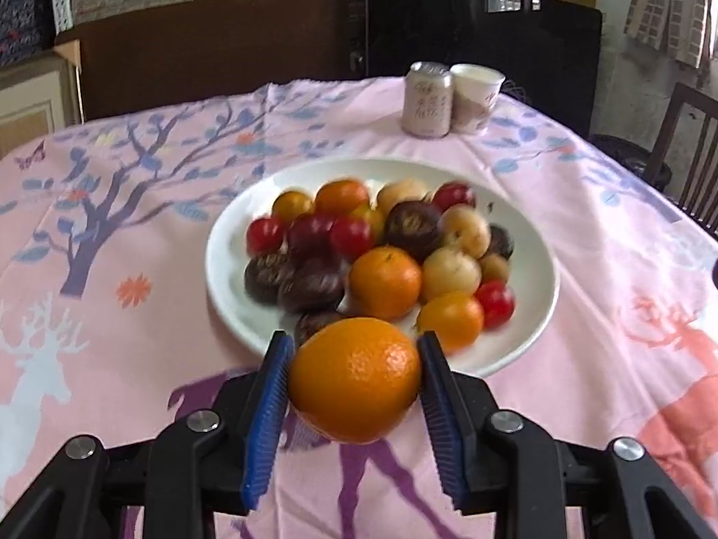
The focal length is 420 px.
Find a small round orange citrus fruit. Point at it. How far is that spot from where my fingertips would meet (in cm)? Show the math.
Where the fingertips would meet: at (352, 349), depth ≈ 13.1 cm
Small round orange citrus fruit: at (357, 374), depth ≈ 9.8 cm
Forward = object depth − fingertip depth = 9.8 − 13.1 = -3.3 cm
Right of the fingertips ≈ 0.1 cm
Down from the fingertips ≈ -0.2 cm
Straight-line distance = √(forward² + right² + down²) = √((-3.3)² + 0.1² + (-0.2)²) = 3.3 cm
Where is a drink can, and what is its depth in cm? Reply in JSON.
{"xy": [428, 85], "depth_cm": 48.7}
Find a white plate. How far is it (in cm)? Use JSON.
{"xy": [533, 282], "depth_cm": 28.1}
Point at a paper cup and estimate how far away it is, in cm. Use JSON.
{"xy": [477, 85], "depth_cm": 49.2}
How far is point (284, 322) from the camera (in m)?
0.27
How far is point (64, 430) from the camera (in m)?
0.19
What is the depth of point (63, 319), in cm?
25.7
